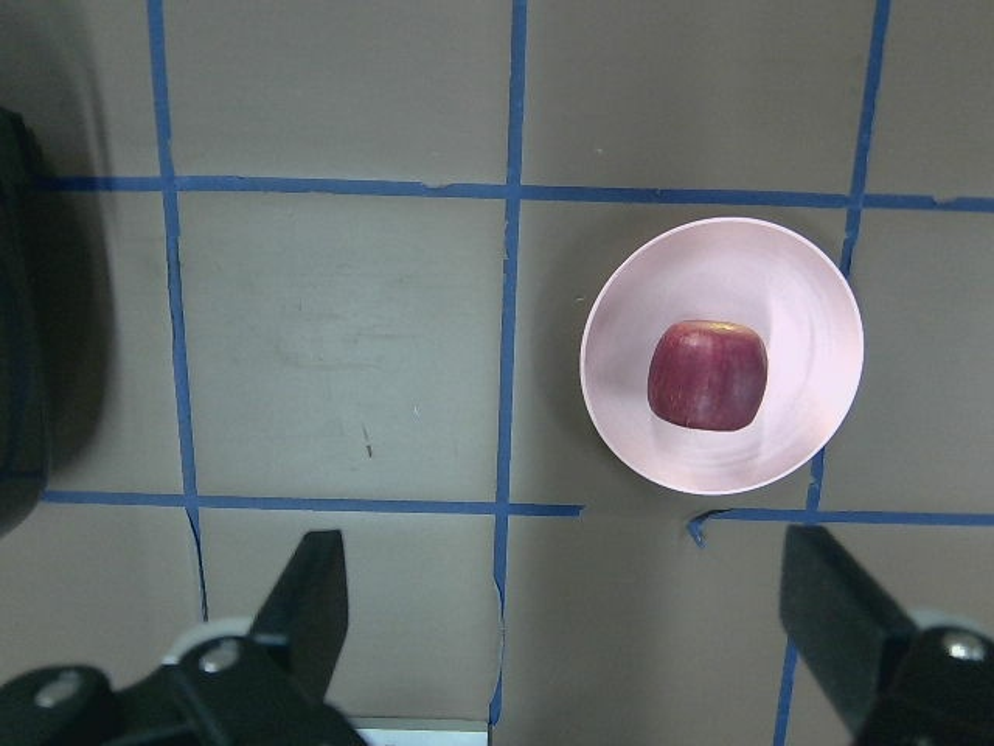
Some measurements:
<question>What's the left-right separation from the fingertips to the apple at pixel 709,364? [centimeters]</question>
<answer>11 to the right</answer>
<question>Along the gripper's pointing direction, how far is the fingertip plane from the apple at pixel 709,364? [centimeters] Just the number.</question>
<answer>30</answer>
